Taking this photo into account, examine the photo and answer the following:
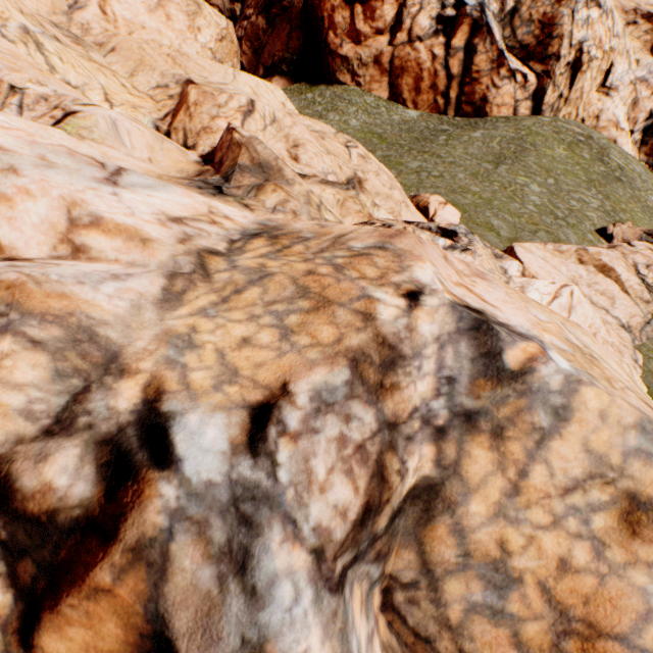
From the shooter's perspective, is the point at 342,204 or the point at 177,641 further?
the point at 342,204

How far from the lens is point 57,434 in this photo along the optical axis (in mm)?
2443

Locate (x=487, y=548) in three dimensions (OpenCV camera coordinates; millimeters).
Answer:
(1551, 2141, 3150)

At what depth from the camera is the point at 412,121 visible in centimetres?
3234

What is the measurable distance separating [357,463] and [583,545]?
7.78 ft

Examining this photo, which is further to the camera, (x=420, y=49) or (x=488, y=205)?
(x=420, y=49)

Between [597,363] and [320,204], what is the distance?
999cm

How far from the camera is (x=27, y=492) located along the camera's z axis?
7.22 feet

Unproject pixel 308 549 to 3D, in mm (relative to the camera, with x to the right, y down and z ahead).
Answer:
(-129, 1606, 2352)

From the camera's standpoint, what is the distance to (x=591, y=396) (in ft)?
10.9

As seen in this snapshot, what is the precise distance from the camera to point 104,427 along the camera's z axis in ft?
8.16

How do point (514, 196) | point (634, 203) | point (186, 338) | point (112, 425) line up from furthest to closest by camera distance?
1. point (634, 203)
2. point (514, 196)
3. point (186, 338)
4. point (112, 425)

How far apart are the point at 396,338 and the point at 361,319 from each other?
38 cm

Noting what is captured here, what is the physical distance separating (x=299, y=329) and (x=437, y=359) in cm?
146

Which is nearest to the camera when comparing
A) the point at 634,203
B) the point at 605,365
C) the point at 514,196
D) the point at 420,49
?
the point at 605,365

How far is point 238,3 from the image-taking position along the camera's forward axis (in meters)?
45.5

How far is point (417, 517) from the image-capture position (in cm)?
330

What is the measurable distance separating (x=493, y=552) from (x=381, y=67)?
137 ft

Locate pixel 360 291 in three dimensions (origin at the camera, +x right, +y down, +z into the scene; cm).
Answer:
(36, -37, 343)

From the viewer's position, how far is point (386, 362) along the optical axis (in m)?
3.08

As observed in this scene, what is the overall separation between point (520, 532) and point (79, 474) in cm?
384

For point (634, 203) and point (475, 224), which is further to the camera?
point (634, 203)

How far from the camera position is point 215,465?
2350 mm
